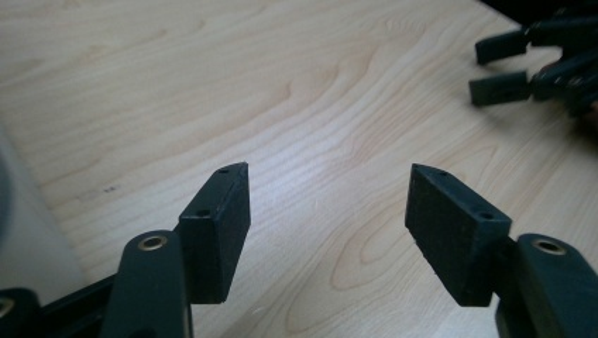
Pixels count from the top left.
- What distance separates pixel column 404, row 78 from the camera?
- 26.4 centimeters
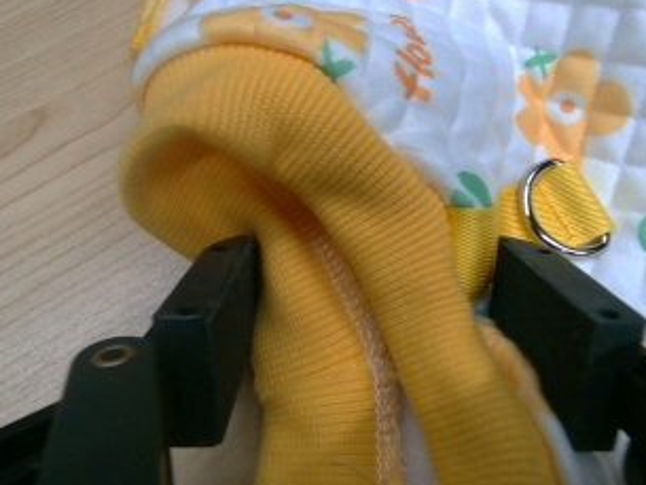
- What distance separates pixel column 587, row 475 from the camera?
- 6.7 centimeters
